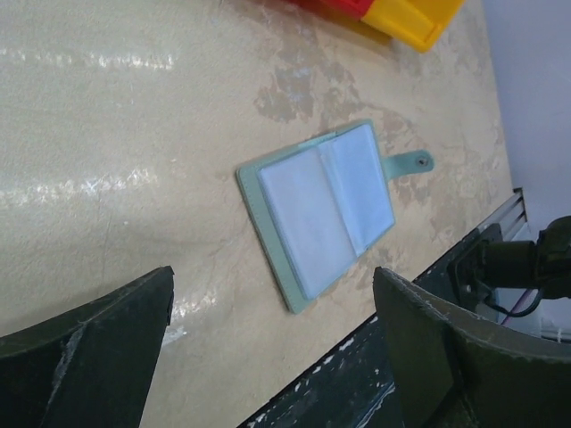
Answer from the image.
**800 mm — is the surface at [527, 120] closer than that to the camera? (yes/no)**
yes

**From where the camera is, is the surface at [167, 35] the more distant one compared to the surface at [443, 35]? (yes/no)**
no

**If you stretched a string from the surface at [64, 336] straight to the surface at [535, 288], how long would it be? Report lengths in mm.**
approx. 487 mm

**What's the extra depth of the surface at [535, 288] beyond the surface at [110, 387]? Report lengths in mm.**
approx. 322 mm

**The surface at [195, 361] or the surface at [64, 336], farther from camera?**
the surface at [195, 361]

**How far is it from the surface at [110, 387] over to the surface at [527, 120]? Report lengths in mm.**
approx. 766 mm

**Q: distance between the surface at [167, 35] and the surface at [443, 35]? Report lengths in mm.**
approx. 431 mm

